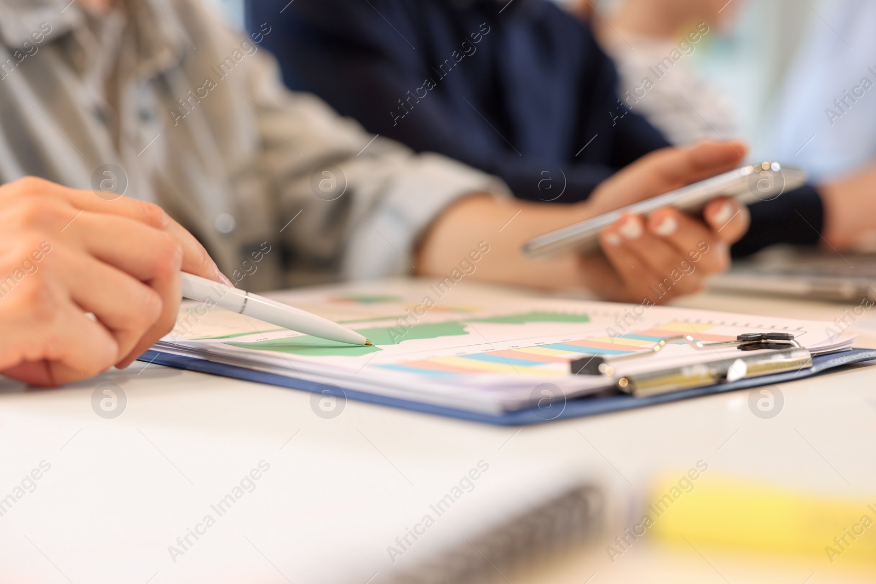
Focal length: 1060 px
[request] Compare the silver smartphone at (x=678, y=198) with the white ballpoint pen: which one is closer to the camera?
[reply] The white ballpoint pen
[request] Which of these two is the bigger thing: the stack of documents, the silver smartphone at (x=678, y=198)?
[reply] The stack of documents
[request] How much distance separates the camera from the stack of documents?
[reply] Approximately 437mm
[request] From the camera, how far is the metal clipboard clip?
[reply] Approximately 387mm
